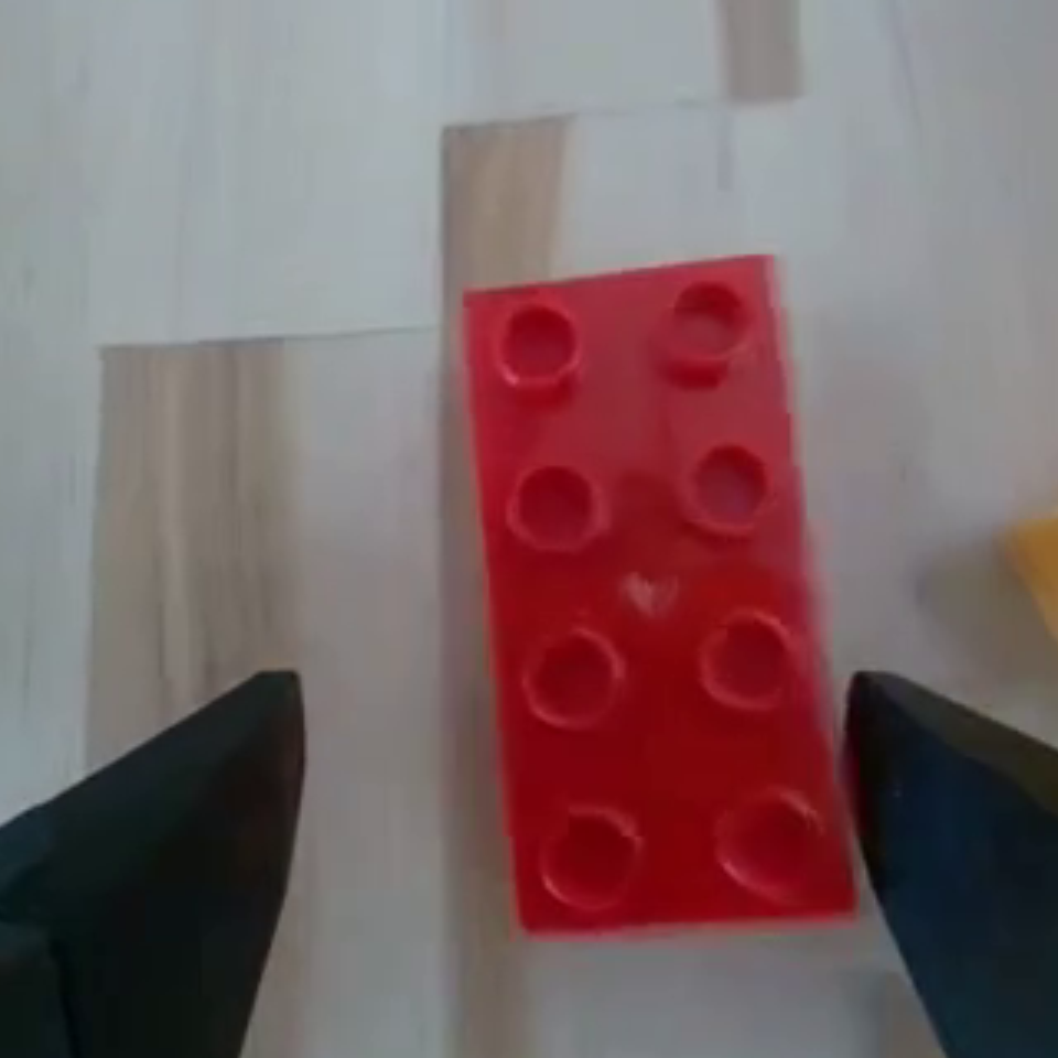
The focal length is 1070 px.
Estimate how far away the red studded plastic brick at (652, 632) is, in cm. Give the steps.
Actual size: about 5.8 cm
Edges: (608, 274), (689, 920)
Size in the image = sqrt((689 - 608)^2 + (920 - 274)^2) = 651 px
Depth = focal length * actual size / size in the image = 1070 * 5.8 / 651 = 9.5 cm
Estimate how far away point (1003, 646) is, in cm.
10.8
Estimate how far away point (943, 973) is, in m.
0.087
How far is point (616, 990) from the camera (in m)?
0.109
